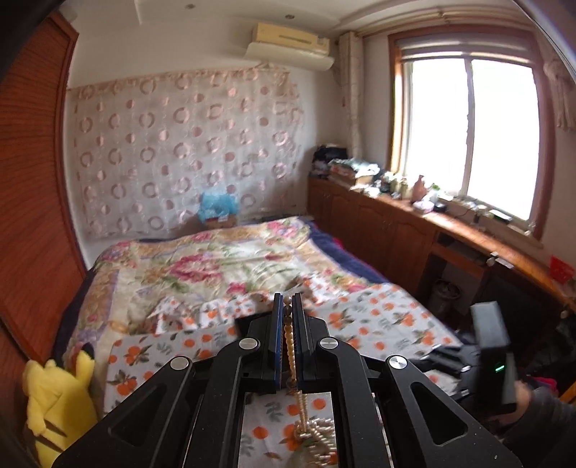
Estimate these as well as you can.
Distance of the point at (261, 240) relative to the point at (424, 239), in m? 1.07 metres
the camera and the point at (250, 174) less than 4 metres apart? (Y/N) Y
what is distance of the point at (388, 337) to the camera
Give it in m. 0.39 metres
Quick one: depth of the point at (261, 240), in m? 1.39 metres
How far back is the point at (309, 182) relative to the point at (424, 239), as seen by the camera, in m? 1.09 metres
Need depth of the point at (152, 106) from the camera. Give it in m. 1.36 metres
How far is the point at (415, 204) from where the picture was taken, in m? 1.32 metres
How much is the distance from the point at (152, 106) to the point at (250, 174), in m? 1.18 metres
